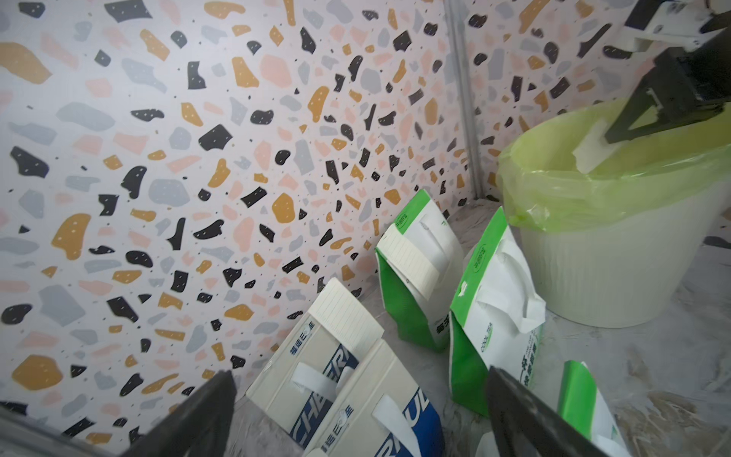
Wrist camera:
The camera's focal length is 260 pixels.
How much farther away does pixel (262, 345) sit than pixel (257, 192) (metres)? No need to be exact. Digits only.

0.10

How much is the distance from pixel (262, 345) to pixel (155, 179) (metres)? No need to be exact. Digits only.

0.43

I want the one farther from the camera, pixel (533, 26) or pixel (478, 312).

pixel (533, 26)

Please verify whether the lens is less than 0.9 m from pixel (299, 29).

Yes.

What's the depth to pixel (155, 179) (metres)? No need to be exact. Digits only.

0.46

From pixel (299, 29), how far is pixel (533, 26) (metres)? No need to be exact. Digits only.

0.52

